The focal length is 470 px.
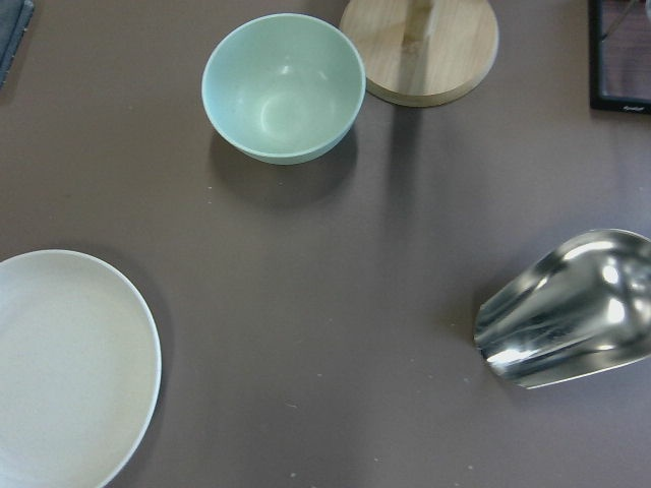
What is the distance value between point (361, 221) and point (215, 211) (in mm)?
130

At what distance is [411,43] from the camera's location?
439 millimetres

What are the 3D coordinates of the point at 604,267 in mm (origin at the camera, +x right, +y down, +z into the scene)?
(212, 19, 358)

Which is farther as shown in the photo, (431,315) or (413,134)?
(413,134)

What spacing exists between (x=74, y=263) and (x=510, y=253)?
366 mm

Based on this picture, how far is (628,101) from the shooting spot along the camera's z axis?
0.415 metres

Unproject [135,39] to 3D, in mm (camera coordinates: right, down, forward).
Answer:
(-192, -205, 472)

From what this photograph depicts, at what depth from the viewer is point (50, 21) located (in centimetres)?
48.3

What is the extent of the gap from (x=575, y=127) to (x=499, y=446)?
28.2cm

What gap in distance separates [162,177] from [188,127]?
54 millimetres

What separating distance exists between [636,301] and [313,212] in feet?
0.855

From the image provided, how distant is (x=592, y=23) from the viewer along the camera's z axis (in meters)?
0.447

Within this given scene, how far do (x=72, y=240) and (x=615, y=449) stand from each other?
18.76 inches

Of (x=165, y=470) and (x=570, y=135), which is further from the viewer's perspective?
(x=570, y=135)

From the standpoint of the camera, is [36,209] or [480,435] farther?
[36,209]

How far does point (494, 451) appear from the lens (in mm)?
355

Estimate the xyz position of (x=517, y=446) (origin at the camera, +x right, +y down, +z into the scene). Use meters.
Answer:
(0.144, 0.155, 0.355)

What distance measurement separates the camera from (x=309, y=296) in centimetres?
39.4

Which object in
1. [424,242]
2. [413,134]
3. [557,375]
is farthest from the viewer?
[413,134]

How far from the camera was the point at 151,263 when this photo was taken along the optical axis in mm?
410

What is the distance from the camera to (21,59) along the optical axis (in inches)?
18.61

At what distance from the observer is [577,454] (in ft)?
1.154

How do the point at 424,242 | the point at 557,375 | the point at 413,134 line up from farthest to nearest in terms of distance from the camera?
the point at 413,134 → the point at 424,242 → the point at 557,375
